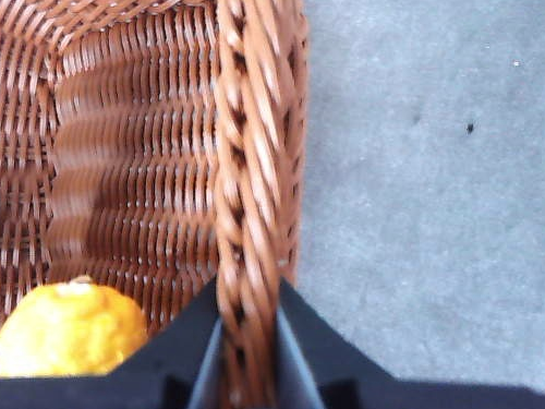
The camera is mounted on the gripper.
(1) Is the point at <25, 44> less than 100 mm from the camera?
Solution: no
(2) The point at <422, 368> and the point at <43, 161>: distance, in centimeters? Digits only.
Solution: 21.0
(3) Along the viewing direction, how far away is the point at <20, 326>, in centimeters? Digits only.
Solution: 17.0
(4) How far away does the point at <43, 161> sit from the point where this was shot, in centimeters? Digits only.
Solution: 25.1
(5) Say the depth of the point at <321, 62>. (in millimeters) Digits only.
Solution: 262
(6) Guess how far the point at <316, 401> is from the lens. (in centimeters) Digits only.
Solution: 6.7
